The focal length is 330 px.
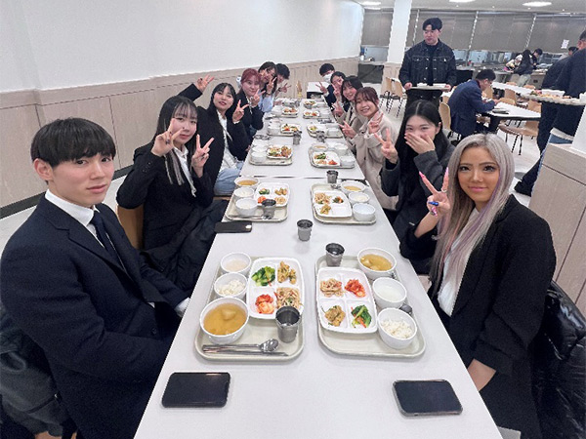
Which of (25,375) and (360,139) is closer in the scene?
(25,375)

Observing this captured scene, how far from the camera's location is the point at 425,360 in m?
0.99

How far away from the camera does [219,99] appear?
283 centimetres

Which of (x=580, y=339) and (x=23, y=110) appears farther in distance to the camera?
(x=23, y=110)

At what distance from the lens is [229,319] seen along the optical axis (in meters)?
1.09

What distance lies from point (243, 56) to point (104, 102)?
3.82m

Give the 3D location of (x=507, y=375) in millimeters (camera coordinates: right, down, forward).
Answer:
(721, 524, 1108)

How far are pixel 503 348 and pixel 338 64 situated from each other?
40.1 feet

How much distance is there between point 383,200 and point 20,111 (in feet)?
11.5

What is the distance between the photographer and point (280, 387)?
35.3 inches

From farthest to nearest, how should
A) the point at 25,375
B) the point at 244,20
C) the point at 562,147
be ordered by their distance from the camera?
1. the point at 244,20
2. the point at 562,147
3. the point at 25,375

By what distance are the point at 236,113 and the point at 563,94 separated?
13.6 ft

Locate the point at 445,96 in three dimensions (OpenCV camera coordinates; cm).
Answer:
(319, -258, 688)

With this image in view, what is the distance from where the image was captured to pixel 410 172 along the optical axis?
6.91 feet

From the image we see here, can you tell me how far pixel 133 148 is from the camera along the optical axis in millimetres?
4520

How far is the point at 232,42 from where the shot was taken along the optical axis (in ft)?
21.3

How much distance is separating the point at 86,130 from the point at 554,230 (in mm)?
2876

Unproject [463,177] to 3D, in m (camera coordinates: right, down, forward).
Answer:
(0.64, -0.16, 1.24)

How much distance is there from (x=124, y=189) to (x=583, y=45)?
5913 millimetres

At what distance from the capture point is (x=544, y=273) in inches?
41.2

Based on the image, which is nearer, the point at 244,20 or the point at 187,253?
the point at 187,253

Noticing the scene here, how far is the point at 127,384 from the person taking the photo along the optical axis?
1142 mm

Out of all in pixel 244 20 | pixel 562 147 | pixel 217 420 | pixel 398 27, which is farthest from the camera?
pixel 398 27
